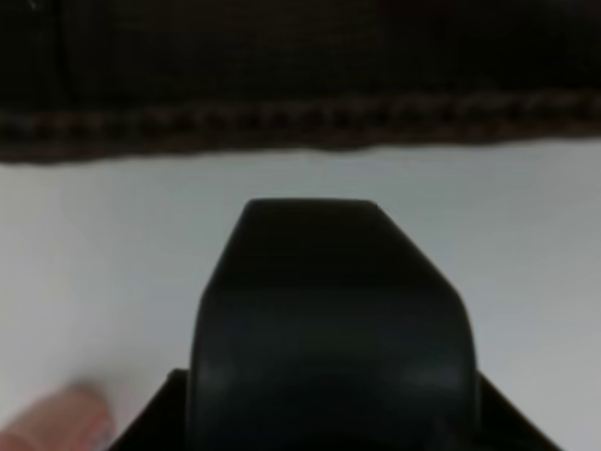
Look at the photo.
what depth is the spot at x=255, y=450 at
Roughly 3.6 inches
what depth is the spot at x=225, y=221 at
Roughly 12.7 inches
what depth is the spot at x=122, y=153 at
Roughly 9.0 inches
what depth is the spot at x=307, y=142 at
Roughly 8.8 inches
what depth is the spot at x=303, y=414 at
Roughly 3.6 inches
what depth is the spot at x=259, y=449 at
Roughly 3.6 inches
